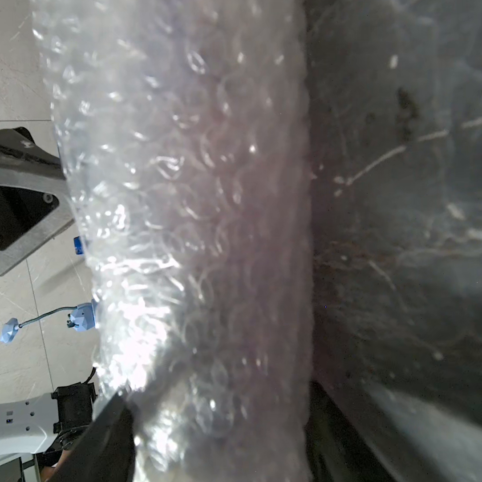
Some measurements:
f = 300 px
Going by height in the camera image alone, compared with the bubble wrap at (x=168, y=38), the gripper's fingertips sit lower.
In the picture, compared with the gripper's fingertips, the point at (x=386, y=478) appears lower.
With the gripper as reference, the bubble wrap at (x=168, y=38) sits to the left.
